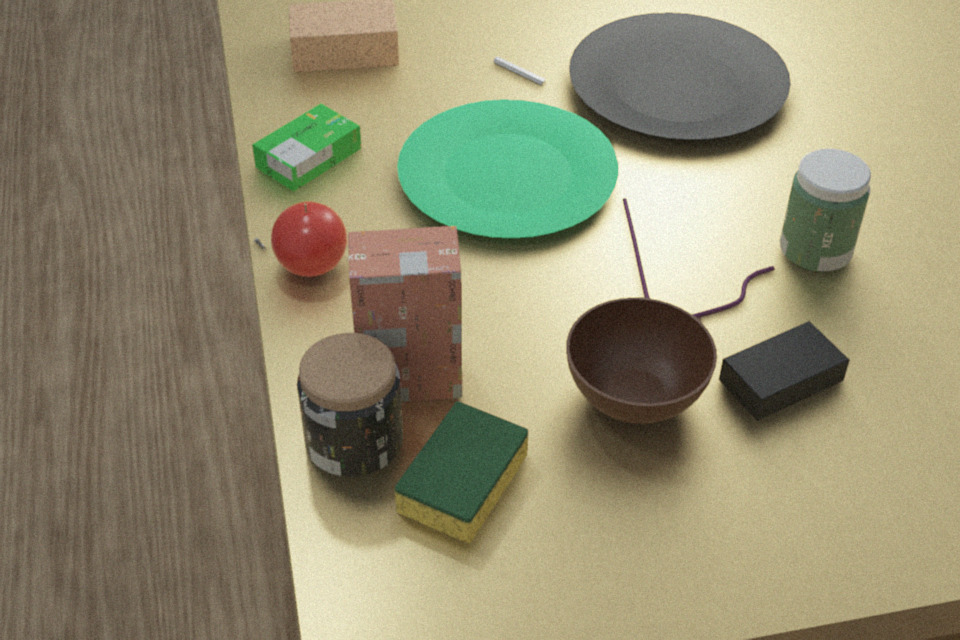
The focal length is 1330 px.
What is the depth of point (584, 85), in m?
1.59
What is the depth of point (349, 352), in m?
1.16
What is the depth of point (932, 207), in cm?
146.0
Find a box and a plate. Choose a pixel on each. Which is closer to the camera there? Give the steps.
Box: pixel (783, 370), depth ≈ 124.4 cm
Plate: pixel (679, 75), depth ≈ 162.9 cm
Compare the depths: 124.4 < 162.9
Answer: box
